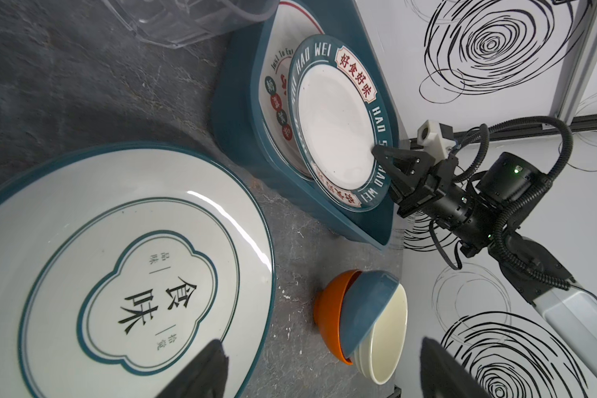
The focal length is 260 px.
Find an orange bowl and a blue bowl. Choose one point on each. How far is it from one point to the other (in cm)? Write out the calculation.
Orange bowl: at (328, 302), depth ≈ 34.1 cm
Blue bowl: at (370, 292), depth ≈ 31.5 cm
Gap across the image ≈ 5.4 cm
Depth gap = 34.1 - 31.5 = 2.6 cm
Distance = √(gap across the image² + depth gap²) = √(5.4² + 2.6²) = 6.0 cm
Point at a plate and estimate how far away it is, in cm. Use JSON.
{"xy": [341, 123], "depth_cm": 34.0}
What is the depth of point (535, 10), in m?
0.533
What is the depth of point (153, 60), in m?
0.194
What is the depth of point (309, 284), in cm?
36.2
